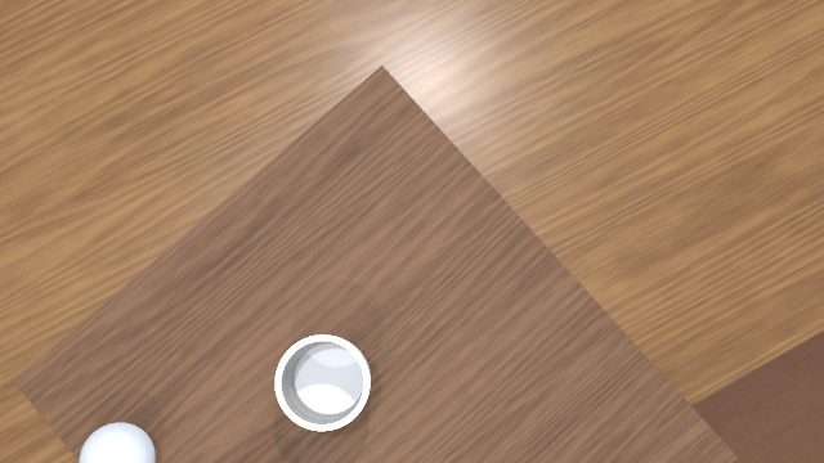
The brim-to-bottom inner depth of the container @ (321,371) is 5 cm.
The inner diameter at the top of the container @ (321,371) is 6 cm.
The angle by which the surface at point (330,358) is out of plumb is 90 deg.
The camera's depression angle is 83 deg.
